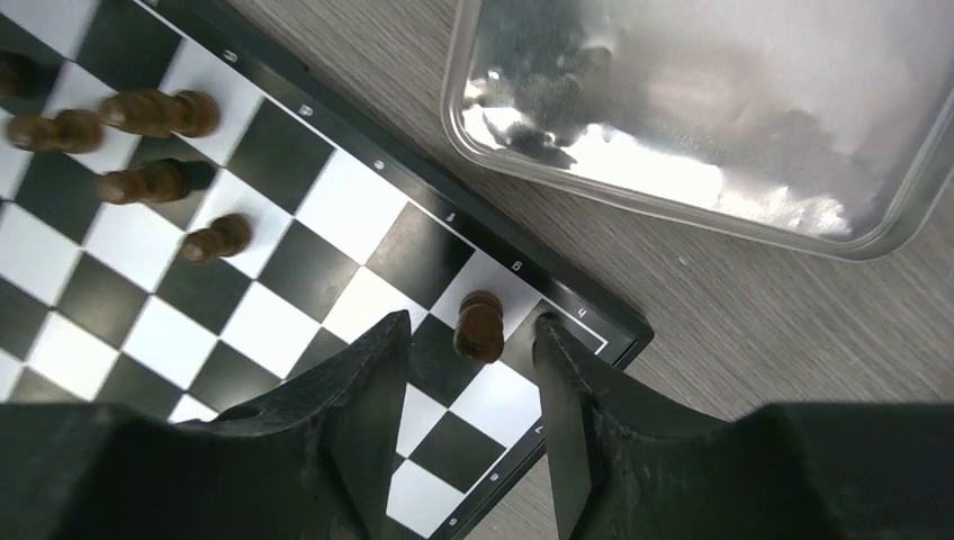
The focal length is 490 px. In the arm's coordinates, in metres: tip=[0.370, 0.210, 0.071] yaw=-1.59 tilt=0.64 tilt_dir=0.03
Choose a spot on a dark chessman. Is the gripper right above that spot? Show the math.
Dark chessman: pixel (480, 324)
Going straight down, the gripper lands at: (475, 291)
Error right in the image ≈ 0.003 m
Error up in the image ≈ -0.006 m
Image right, in the arm's axes = (cos(yaw), sin(yaw)) = (cos(-1.59), sin(-1.59)) = (-0.019, -1.000)
Image up, in the arm's axes = (-sin(yaw), cos(yaw)) = (1.000, -0.019)
Move = error right · image right + error up · image up = 0.003 · (-0.019, -1.000) + (-0.006) · (1.000, -0.019) = (-0.006, -0.003) m
New position = tip + move = (0.370, 0.210) + (-0.006, -0.003) = (0.364, 0.207) m
Distance to move = √((-0.006)² + (-0.003)²) = 0.007 m
Lined up (within 0.02 m)? 0.007 < 0.02, so yes
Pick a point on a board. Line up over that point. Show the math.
Board: pixel (338, 241)
Going straight down, the gripper lands at: (475, 291)
Error right in the image ≈ -0.053 m
Error up in the image ≈ 0.018 m
Image right, in the arm's axes = (cos(yaw), sin(yaw)) = (cos(-1.59), sin(-1.59)) = (-0.019, -1.000)
Image up, in the arm's axes = (-sin(yaw), cos(yaw)) = (1.000, -0.019)
Move = error right · image right + error up · image up = -0.053 · (-0.019, -1.000) + 0.018 · (1.000, -0.019) = (0.019, 0.053) m
New position = tip + move = (0.370, 0.210) + (0.019, 0.053) = (0.389, 0.263) m
Distance to move = √(0.019² + 0.053²) = 0.056 m
Lined up to begin with (within 0.02 m)? 0.056 ≥ 0.02, so no
